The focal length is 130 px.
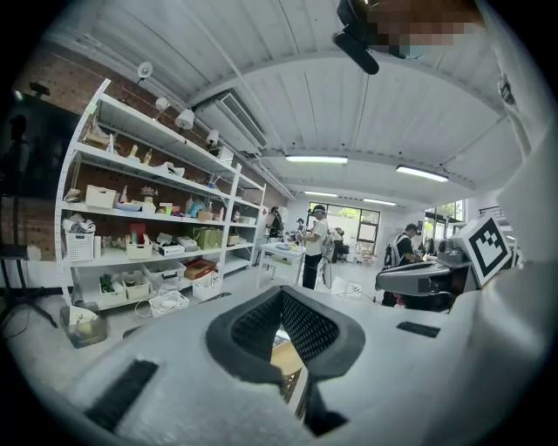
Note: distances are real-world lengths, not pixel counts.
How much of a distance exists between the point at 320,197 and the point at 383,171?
2864mm

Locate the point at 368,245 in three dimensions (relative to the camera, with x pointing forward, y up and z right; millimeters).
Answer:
(4932, -1002, 3806)

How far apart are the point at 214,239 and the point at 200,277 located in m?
0.585

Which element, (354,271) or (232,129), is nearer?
(232,129)

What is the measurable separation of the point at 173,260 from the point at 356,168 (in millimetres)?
4159

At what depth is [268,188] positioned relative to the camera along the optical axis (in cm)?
454.2

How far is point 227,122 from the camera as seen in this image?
170.3cm

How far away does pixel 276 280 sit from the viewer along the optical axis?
2.597 meters

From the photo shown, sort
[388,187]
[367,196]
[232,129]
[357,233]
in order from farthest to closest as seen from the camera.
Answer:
[357,233]
[367,196]
[388,187]
[232,129]

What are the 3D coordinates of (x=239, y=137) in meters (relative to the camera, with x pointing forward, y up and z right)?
(2.103, 1.540, -0.714)

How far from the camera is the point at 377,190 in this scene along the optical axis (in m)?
3.800

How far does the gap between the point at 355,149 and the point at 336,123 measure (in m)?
0.814

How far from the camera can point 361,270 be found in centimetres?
408.4

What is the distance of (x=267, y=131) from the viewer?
232.5cm

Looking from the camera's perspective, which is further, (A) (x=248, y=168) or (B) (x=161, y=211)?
(A) (x=248, y=168)

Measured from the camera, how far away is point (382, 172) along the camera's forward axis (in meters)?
2.834

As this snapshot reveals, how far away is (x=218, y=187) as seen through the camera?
2475 mm
